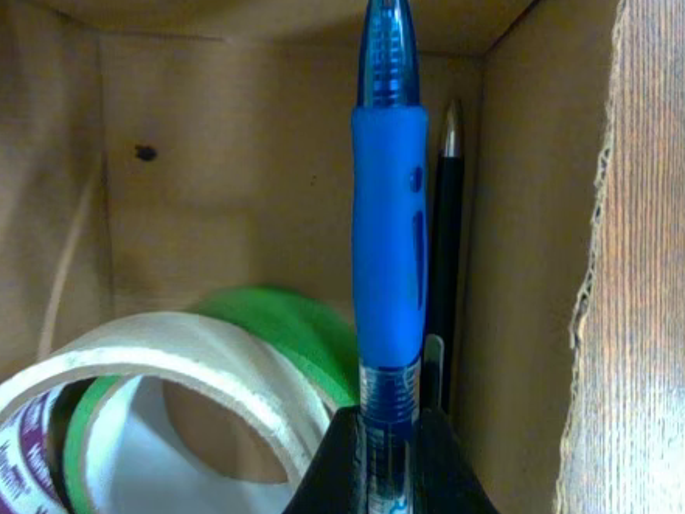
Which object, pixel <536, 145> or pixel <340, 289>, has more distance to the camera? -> Pixel <340, 289>.
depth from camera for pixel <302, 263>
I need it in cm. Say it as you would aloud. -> Nineteen centimetres.
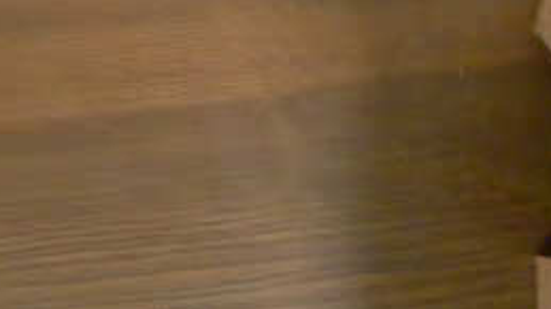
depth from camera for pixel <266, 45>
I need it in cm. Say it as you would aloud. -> Thirty centimetres.
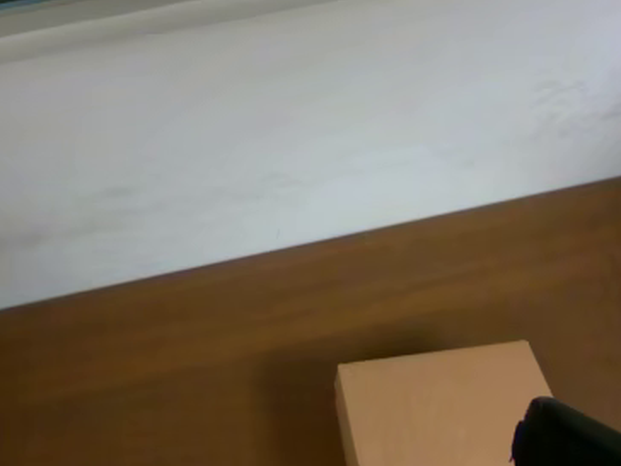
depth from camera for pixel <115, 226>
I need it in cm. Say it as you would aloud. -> Sixty-seven centimetres.
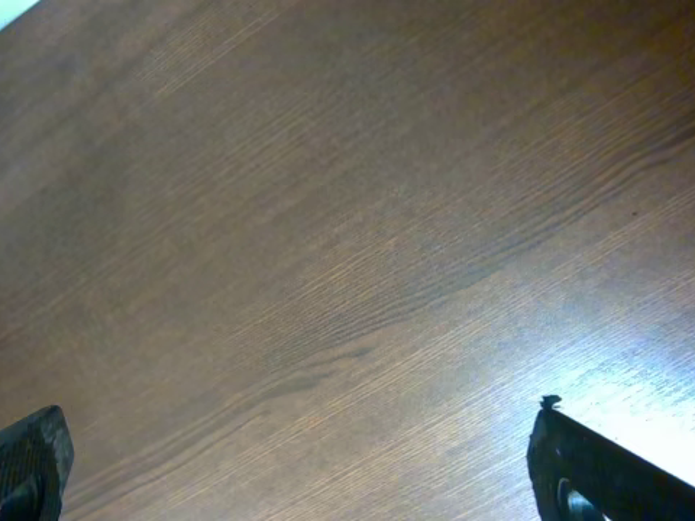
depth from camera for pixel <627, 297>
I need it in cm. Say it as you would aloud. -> Thirty-seven centimetres.
